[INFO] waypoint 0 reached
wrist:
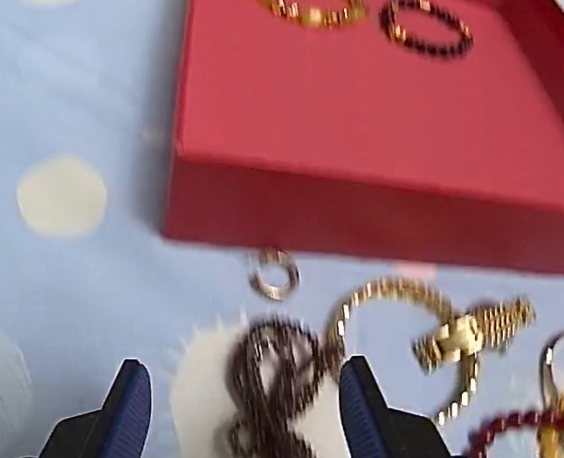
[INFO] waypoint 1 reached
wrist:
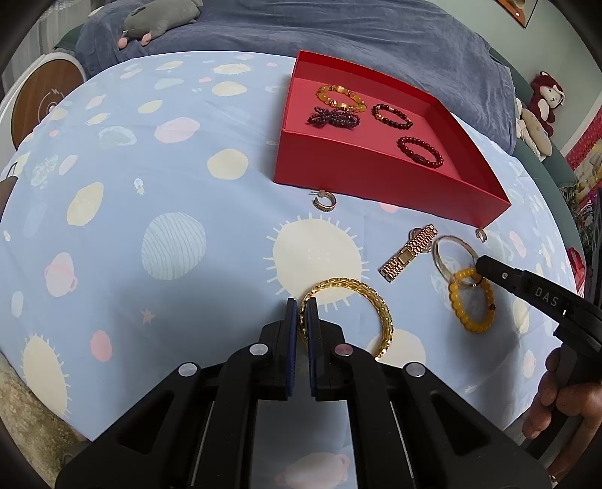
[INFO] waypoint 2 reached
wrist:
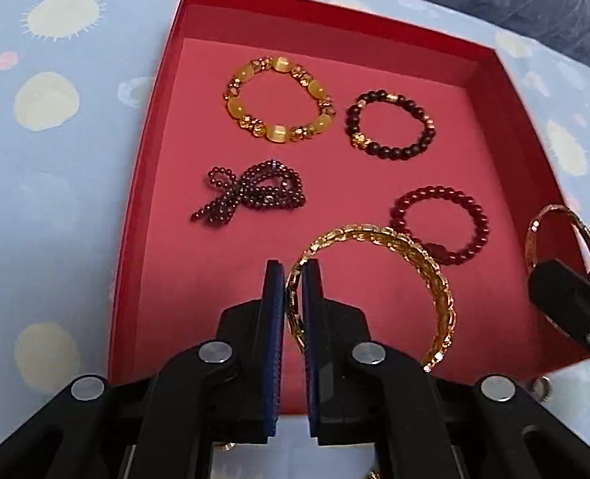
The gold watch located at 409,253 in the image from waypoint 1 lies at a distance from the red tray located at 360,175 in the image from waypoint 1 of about 7.0cm.
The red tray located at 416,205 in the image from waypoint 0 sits 17.6cm from the camera.
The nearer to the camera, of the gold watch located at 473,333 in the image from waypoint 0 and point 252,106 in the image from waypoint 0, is the gold watch located at 473,333 in the image from waypoint 0.
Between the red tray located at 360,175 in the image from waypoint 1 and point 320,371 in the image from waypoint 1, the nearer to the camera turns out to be point 320,371 in the image from waypoint 1.
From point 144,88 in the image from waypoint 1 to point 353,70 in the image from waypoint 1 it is 31.8cm.
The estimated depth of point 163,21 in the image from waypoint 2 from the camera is 26.8cm.
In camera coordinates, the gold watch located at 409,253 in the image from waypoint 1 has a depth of 16.7cm.
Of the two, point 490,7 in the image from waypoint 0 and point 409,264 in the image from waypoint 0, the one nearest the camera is point 409,264 in the image from waypoint 0.
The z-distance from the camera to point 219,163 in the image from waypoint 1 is 17.2cm.
